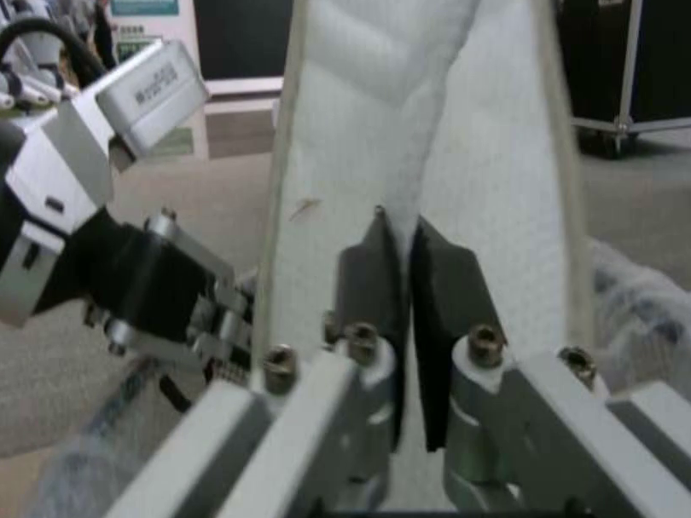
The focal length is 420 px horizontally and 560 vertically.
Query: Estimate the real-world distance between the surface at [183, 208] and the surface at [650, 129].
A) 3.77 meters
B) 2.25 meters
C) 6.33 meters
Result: B
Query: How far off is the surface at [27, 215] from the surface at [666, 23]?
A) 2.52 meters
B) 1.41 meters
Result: A
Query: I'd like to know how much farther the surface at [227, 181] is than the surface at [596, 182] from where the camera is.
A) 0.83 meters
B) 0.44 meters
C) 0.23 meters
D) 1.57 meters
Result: B
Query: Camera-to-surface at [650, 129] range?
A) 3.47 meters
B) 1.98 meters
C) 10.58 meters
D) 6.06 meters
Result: B
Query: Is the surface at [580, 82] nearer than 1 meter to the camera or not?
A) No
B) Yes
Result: A
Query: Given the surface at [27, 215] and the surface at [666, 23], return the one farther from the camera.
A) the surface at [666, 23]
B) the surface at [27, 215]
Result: A
